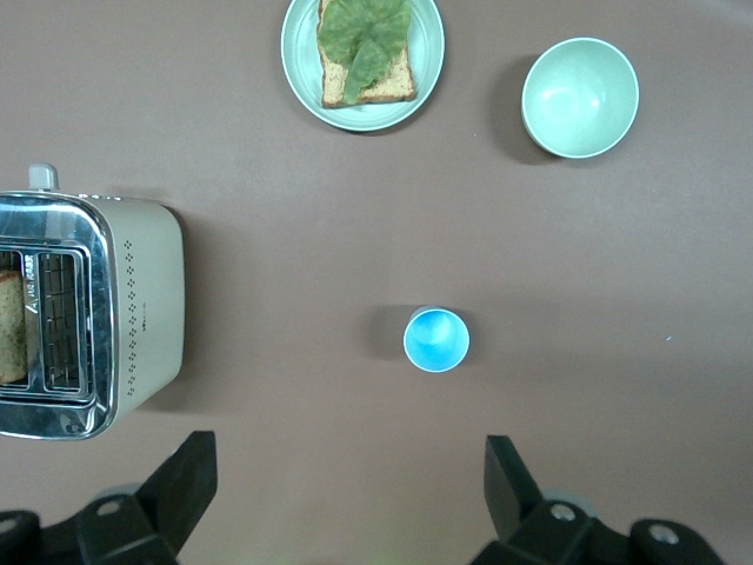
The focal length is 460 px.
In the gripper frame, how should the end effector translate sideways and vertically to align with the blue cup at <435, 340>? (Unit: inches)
Right 3.3 inches / down 1.8 inches.

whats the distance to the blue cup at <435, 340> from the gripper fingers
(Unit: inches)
Approx. 17.7 inches.

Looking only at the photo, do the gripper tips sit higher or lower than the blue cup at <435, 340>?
Lower.

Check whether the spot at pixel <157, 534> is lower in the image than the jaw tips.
Yes.

